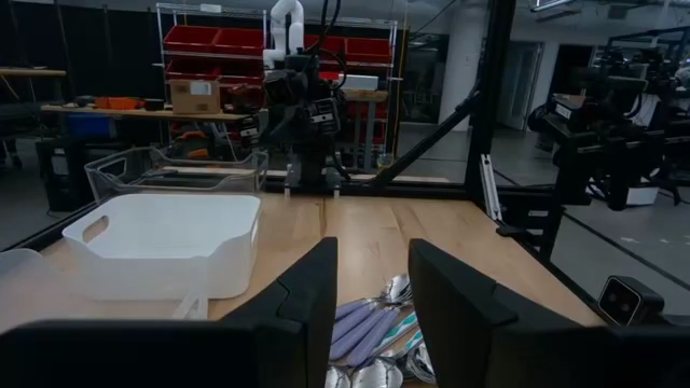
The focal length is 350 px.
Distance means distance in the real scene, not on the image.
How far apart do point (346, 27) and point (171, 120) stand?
2.380 metres

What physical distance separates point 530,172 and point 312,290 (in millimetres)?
3527

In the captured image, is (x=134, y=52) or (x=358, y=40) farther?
(x=358, y=40)

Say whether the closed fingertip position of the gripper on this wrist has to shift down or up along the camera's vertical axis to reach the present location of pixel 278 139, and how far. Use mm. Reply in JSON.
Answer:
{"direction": "up", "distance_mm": 110}

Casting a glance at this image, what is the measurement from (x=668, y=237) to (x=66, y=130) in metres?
4.264

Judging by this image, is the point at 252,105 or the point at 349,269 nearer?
the point at 349,269

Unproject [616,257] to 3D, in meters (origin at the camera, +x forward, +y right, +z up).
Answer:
(2.248, 1.749, -0.386)

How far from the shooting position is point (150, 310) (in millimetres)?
374

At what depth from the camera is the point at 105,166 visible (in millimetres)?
547

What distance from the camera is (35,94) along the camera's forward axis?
2.958m

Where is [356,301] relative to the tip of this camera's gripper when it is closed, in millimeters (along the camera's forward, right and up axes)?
(299, 0, -102)

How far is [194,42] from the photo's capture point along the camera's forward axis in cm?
309.7

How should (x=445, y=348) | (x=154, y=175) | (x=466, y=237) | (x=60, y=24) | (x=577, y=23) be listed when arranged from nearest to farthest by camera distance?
(x=445, y=348) → (x=466, y=237) → (x=154, y=175) → (x=60, y=24) → (x=577, y=23)

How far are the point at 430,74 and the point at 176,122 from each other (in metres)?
2.985

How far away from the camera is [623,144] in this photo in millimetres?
691

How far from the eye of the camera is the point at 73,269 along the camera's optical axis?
43.7 centimetres

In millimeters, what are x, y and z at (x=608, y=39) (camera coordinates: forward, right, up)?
(4038, 3054, 1854)

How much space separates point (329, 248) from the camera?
0.096 metres

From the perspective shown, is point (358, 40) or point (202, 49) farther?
point (358, 40)

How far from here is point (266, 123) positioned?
583mm

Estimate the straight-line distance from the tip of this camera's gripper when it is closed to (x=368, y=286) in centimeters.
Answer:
34.6

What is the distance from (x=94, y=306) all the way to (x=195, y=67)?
10.525ft

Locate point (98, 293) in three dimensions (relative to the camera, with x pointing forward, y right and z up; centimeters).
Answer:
(38.4, -27.6, -10.7)

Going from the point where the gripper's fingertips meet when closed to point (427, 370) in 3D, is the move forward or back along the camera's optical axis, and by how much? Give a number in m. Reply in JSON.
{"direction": "forward", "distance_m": 0.192}

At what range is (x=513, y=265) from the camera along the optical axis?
51.0 cm

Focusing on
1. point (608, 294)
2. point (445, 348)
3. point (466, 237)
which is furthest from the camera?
point (466, 237)

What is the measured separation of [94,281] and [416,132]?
4.138m
